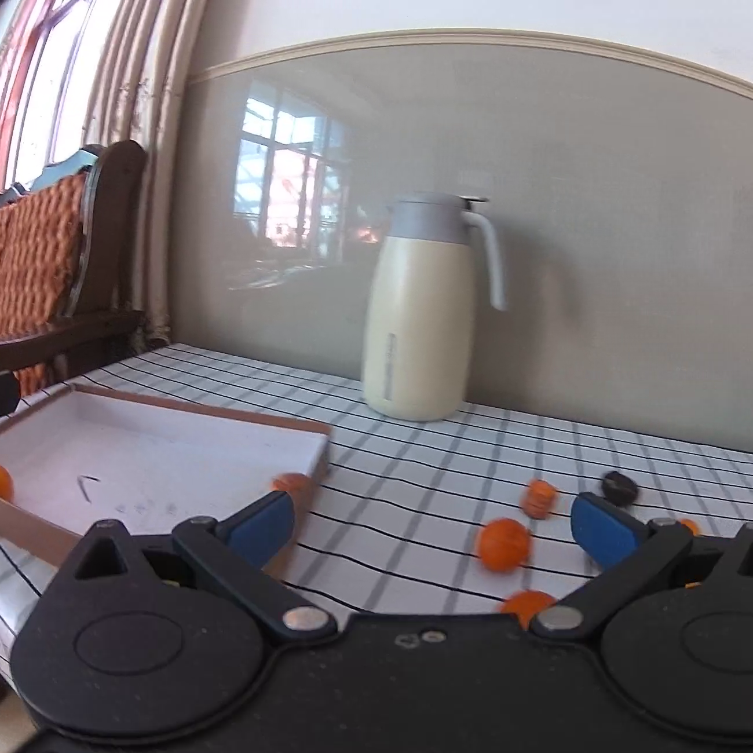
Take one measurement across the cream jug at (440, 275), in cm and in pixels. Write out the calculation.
Physical span ≈ 27.4 cm
Edge pixels: (420, 422), (452, 195)
Span in the image = √((452 − 420)² + (422 − 195)²) = 229 px
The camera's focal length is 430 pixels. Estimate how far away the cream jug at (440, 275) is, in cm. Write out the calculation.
Depth = focal length × physical span / span in the image = 430 × 27.4 / 229 = 51.4 cm
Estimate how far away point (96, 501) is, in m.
0.27
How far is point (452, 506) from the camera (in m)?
0.37
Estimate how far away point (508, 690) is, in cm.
4.4
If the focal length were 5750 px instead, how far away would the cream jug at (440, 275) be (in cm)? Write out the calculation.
Depth = focal length × physical span / span in the image = 5750 × 27.4 / 229 = 688.0 cm
